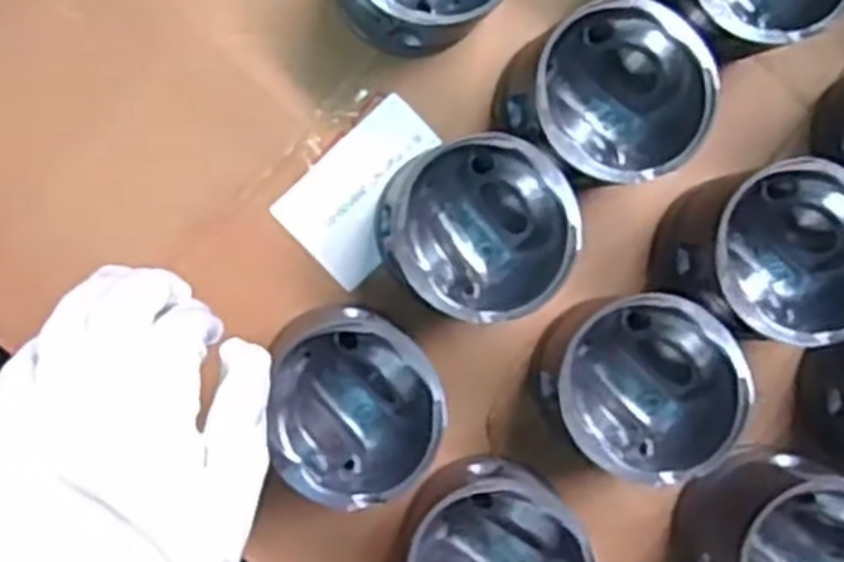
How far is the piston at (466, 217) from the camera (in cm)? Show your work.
Endpoints: (375, 228), (581, 228)
Physical span ~ 10.1 cm
Span in the image = 581 - 375 = 206 px
Focal length ~ 990 px
Depth = focal length * physical span / span in the image = 990 * 10.1 / 206 = 48.5 cm
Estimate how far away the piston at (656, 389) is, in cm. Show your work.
Endpoints: (535, 385), (753, 385)
Physical span ~ 10.6 cm
Span in the image = 753 - 535 = 218 px
Depth = focal length * physical span / span in the image = 990 * 10.6 / 218 = 48.1 cm
